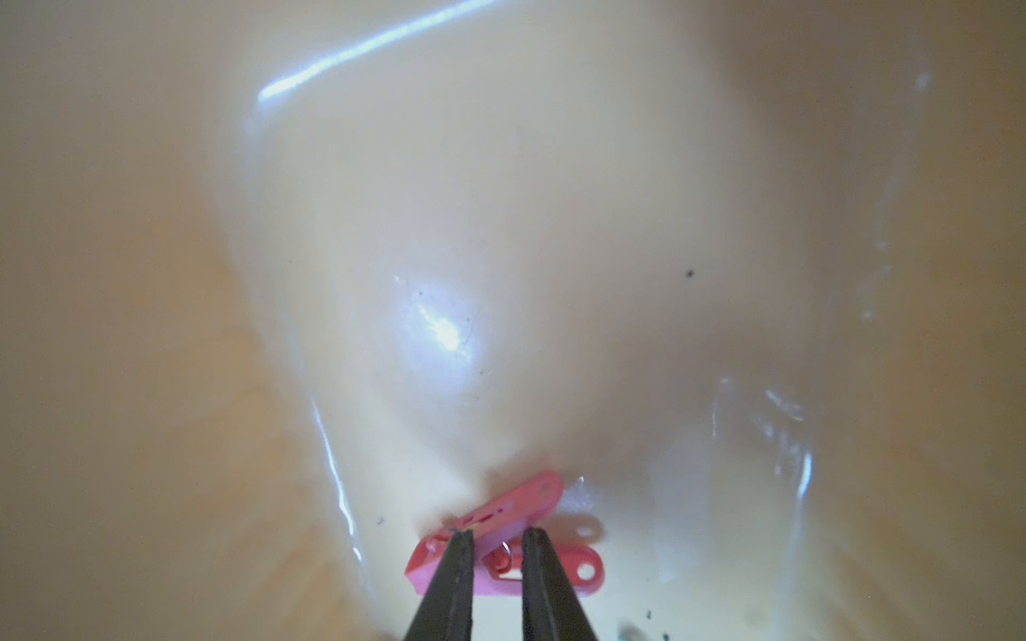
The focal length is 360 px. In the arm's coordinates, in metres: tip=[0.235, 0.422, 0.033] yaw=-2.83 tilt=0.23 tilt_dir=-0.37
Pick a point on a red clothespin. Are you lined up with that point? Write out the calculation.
Red clothespin: at (497, 524)
Where the gripper would land: (504, 524)
Error right in the picture ≈ -0.003 m
Error up in the picture ≈ -0.001 m
Picture right, in the arm's axes = (cos(yaw), sin(yaw)) = (cos(-2.83), sin(-2.83)) = (-0.952, -0.307)
Picture up, in the arm's axes = (-sin(yaw), cos(yaw)) = (0.307, -0.952)
Move = error right × picture right + error up × picture up = -0.003 × (-0.952, -0.307) + (-0.001) × (0.307, -0.952) = (0.003, 0.002) m
Target = tip + move = (0.235, 0.422) + (0.003, 0.002) = (0.238, 0.424) m
Distance to move = √(0.003² + 0.002²) = 0.004 m
Lined up (within 0.02 m)? 0.004 < 0.02, so yes
